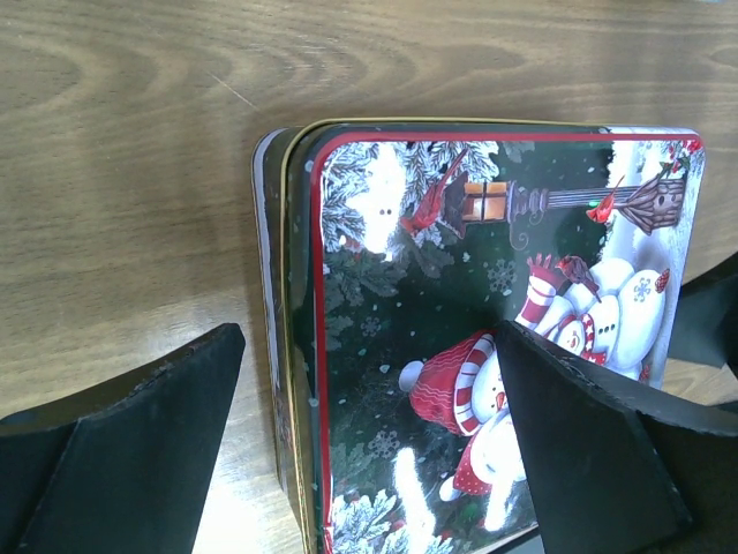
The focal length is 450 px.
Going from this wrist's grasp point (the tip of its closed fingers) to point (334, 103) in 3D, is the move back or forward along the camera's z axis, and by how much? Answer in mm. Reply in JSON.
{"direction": "forward", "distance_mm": 20}

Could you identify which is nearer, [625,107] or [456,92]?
[456,92]

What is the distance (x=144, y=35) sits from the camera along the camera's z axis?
0.449 feet

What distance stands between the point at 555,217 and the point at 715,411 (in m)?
0.09

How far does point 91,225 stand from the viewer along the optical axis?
0.14 meters

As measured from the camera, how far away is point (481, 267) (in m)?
0.14

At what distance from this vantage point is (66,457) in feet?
0.22

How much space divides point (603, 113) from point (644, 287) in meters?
0.10

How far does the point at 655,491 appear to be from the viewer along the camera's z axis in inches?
2.60

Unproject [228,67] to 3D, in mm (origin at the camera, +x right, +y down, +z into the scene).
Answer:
(-48, -71, 150)

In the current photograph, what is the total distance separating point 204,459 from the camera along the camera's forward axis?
11.8cm

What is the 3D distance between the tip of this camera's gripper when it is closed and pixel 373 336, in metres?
0.01

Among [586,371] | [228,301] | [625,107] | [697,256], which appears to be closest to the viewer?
[586,371]

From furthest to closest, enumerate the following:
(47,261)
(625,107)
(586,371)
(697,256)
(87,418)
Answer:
1. (697,256)
2. (625,107)
3. (47,261)
4. (586,371)
5. (87,418)

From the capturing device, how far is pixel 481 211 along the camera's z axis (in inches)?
5.43

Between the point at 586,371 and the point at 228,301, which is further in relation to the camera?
the point at 228,301

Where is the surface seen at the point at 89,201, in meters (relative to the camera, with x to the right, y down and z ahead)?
(-0.091, -0.025, 0.143)

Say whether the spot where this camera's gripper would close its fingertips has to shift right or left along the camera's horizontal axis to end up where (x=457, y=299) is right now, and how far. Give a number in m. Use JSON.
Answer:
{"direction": "right", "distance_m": 0.029}

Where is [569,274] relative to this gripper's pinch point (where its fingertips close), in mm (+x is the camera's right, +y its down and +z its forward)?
(72, -20, 10)

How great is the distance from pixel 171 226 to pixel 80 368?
0.06m

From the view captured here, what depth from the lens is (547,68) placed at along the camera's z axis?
20.8 cm

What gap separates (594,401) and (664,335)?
142mm

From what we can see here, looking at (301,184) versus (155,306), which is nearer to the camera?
(301,184)

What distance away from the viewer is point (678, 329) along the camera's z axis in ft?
0.76

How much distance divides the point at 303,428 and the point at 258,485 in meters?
0.08

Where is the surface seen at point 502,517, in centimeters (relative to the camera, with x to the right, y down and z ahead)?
(5.4, 9.9, 18.6)

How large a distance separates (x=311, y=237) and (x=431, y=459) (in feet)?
0.30
